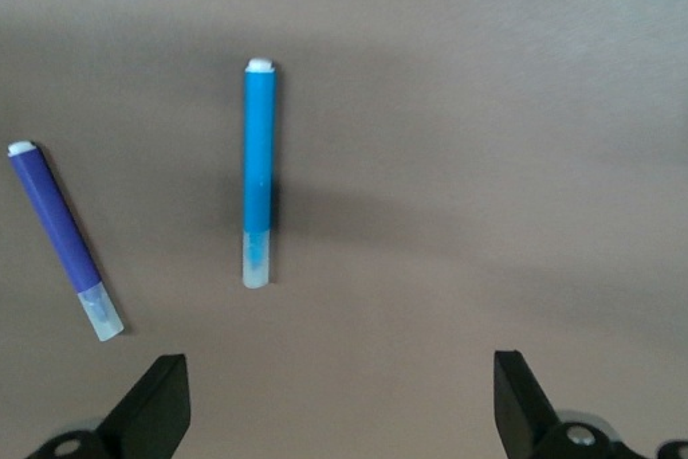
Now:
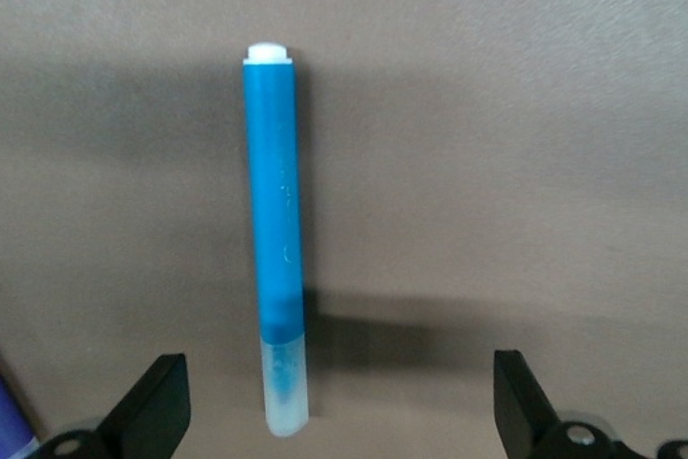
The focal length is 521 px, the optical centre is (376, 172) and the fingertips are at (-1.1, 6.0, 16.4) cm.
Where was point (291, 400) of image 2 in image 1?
[259, 267]
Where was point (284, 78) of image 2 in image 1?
[269, 81]
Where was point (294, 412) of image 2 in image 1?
[260, 274]
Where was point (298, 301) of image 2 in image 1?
[268, 202]
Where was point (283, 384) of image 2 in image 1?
[254, 257]
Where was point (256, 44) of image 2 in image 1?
[253, 59]
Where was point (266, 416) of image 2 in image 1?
[242, 276]
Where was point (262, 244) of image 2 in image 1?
[249, 172]
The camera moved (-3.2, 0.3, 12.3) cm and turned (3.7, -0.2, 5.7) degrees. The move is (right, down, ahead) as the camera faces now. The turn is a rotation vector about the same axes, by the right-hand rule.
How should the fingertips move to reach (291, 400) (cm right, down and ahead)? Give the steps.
Match in image 1: (259, 267)
Lens distortion: small
Without the rotation = (259, 267) rotated by (-3.7, 0.2, -5.7) degrees = (271, 313)
Shift in y = 313 - 400 = -87 px
Pixels from centre = 313 - 172 = 141 px
Depth = (focal length * move down - pixels from centre * move ahead) / shift = (521 * 0.3 - 141 * 12.3) / (-87) = (156.3 - 1734.3) / (-87) = -1578 / (-87) = 18.1 cm
Right of the camera = (x - centre x) * depth / focal length = (291 - 376) * 18.1 / 521 = -3.0 cm
Down from the camera = (y - centre y) * depth / focal length = (400 - 172) * 18.1 / 521 = 7.9 cm
From the fingertips = (right, down, depth) - fingertips = (-3.0, 7.9, 18.1) - (-1.1, 6.0, 16.4) = (-1.9, 1.9, 1.7) cm
Between the fingers? no
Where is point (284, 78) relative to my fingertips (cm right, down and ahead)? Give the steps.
Match in image 1: (269, 81)
Lens distortion: small
Without the rotation = (269, 81) rotated by (-3.7, 0.2, -5.7) degrees = (265, 126)
Shift in y = 126 - 78 = 48 px
Pixels from centre = 126 - 172 = -46 px
Depth = (focal length * move down - pixels from centre * move ahead) / shift = (521 * 0.3 - (-46) * 12.3) / 48 = (156.3 - (-565.8)) / 48 = 722.1 / 48 = 15.0 cm
Right of the camera = (x - centre x) * depth / focal length = (284 - 376) * 15.0 / 521 = -2.6 cm
Down from the camera = (y - centre y) * depth / focal length = (78 - 172) * 15.0 / 521 = -2.7 cm
From the fingertips = (right, down, depth) - fingertips = (-2.6, -2.7, 15.0) - (-1.1, 6.0, 16.4) = (-1.5, -8.7, -1.4) cm
Between the fingers? no
